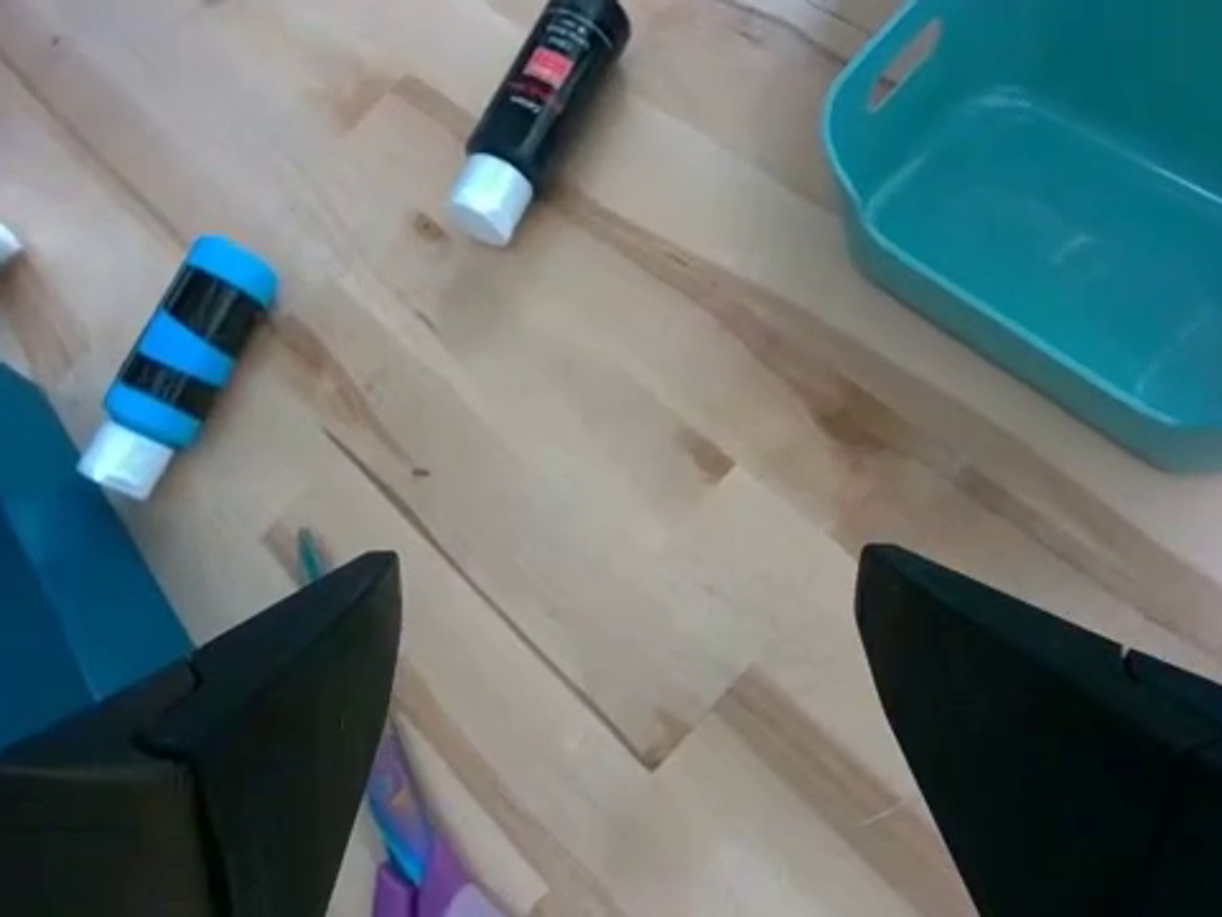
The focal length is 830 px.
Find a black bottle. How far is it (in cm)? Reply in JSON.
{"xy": [540, 82], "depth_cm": 29.5}
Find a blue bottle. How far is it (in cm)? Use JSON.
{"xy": [176, 365], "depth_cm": 29.9}
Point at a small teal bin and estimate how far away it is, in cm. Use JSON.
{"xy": [1136, 230], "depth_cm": 25.3}
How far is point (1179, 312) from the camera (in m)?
0.242
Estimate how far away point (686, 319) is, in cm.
28.5
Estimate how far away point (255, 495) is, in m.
0.306
